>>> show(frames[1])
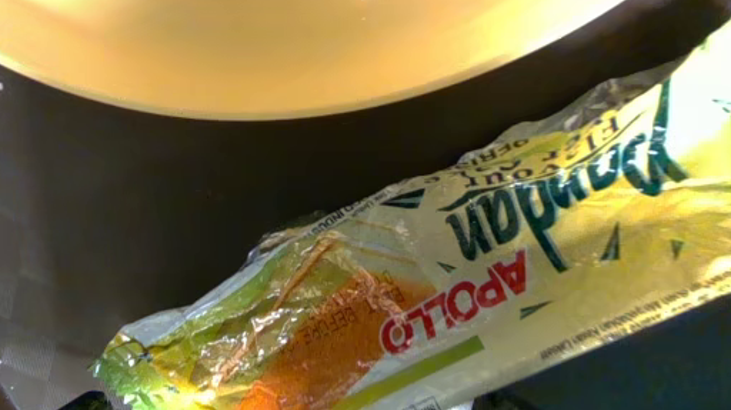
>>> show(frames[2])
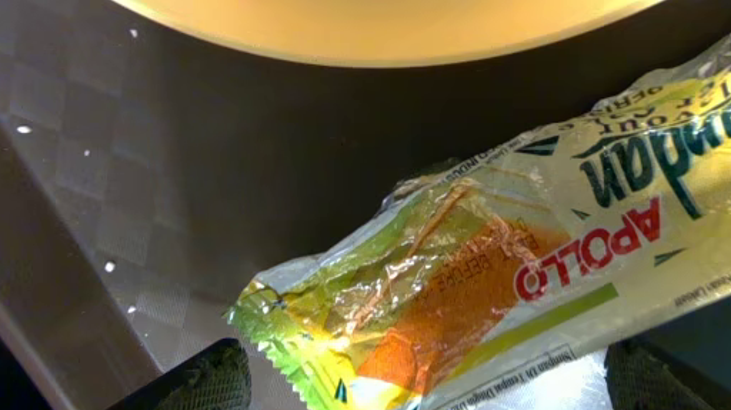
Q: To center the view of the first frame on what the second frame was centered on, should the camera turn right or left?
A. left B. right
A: A.
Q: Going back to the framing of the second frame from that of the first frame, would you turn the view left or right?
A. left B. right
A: A.
